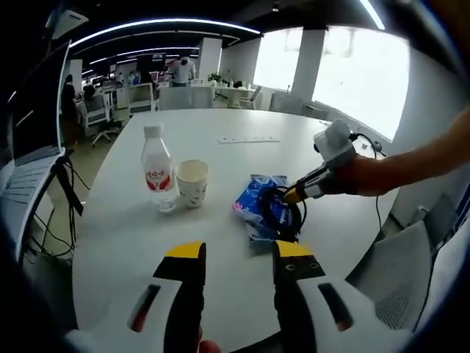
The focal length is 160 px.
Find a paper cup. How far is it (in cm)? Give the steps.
Location: (192, 173)
Endpoints: (191, 159), (191, 207)
Size in the image = 207 − 159 = 48 px
Physical size ≈ 9.7 cm
Distance from the camera = focal length × physical size / size in the image = 160 × 9.7 / 48 = 32.3 cm
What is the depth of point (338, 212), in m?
0.355
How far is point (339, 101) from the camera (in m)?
2.111
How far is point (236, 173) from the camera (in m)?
0.432
